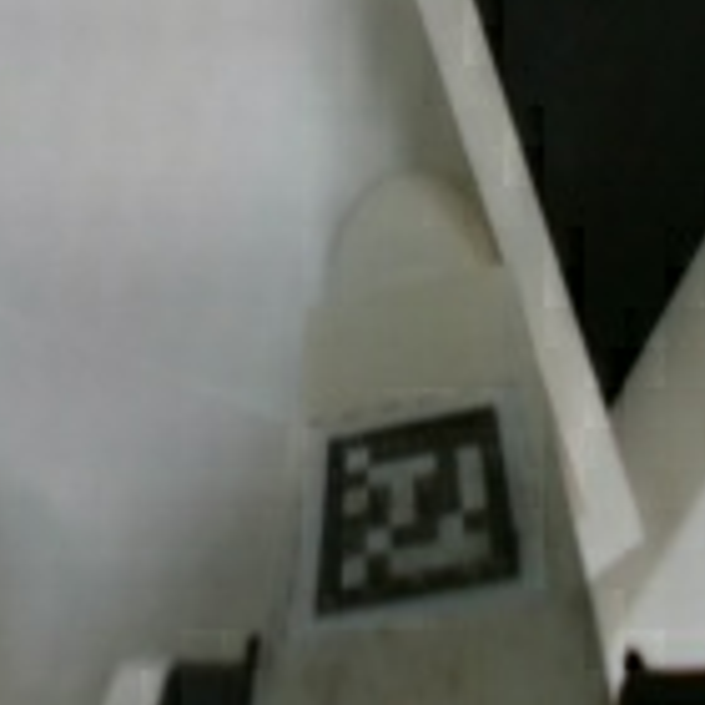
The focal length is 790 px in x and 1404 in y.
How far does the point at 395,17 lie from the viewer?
0.403 feet

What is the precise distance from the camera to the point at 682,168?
5.26 inches

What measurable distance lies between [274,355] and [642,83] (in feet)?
0.22

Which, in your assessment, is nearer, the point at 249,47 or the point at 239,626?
the point at 249,47

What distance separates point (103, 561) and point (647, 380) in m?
0.10

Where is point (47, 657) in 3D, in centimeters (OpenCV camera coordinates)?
(-5.4, 3.1, 14.7)

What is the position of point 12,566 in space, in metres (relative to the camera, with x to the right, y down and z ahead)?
(-0.059, 0.021, 0.143)

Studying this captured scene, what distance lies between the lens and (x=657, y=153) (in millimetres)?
133

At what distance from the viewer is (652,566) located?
0.12m

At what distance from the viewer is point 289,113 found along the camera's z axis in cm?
12.1

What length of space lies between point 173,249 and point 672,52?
84 millimetres

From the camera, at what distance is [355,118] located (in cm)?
12.1

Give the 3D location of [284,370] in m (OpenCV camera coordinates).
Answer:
(-0.011, 0.002, 0.132)

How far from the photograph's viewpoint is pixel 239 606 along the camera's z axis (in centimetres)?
14.3

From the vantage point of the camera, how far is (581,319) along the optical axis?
14.1cm

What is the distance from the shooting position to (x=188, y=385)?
0.13m

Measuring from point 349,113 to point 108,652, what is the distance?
7.1 cm

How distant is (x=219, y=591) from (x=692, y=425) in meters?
0.08

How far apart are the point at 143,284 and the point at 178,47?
0.02 metres

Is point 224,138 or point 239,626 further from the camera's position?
point 239,626
